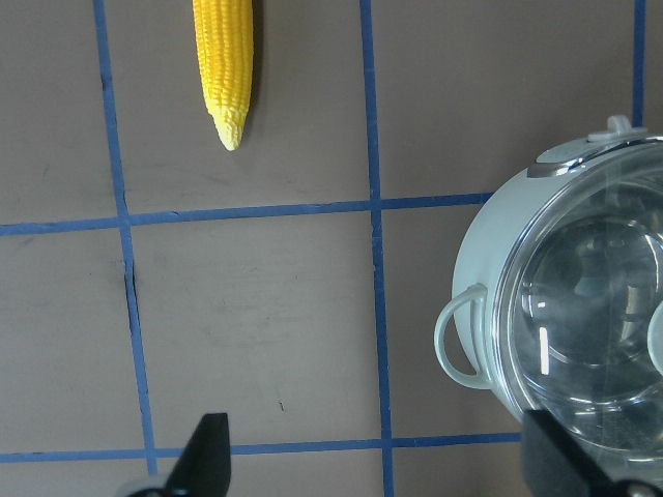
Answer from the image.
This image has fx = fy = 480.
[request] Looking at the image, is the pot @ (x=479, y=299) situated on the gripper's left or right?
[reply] right
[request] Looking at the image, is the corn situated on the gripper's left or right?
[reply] left
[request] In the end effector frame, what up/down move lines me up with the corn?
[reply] 18.6cm up
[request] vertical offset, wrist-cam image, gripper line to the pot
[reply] 0.5cm up
